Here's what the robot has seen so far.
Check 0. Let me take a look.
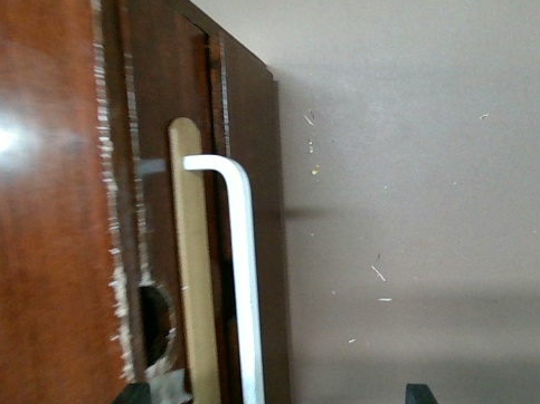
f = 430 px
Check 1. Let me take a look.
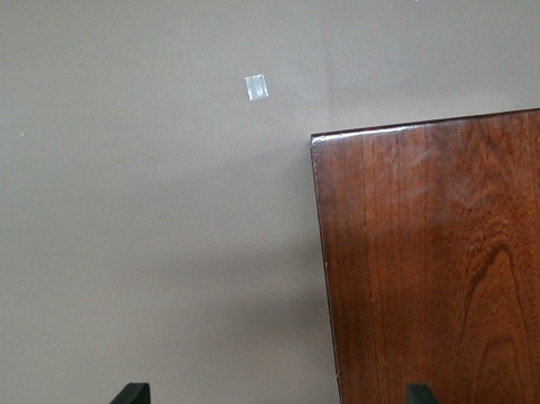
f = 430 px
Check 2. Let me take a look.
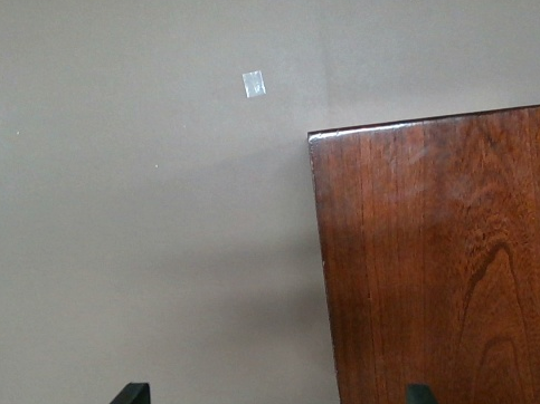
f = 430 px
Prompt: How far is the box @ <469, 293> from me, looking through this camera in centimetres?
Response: 36.9

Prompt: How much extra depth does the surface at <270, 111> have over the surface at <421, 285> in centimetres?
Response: 19.9

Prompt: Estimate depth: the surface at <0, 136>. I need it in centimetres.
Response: 60.0

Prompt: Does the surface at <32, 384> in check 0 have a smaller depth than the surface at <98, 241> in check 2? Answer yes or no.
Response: Yes.

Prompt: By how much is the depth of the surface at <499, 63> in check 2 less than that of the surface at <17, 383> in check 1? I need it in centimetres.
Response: 10.3

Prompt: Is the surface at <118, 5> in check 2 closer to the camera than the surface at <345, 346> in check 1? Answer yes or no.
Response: No.

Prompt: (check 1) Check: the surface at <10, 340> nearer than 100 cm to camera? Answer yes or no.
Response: Yes.

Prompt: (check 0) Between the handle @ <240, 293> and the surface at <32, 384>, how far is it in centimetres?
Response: 10.3

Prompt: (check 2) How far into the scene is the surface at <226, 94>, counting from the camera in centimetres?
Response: 57.2

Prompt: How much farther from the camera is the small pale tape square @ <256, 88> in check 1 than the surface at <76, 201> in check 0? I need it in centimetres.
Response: 38.4

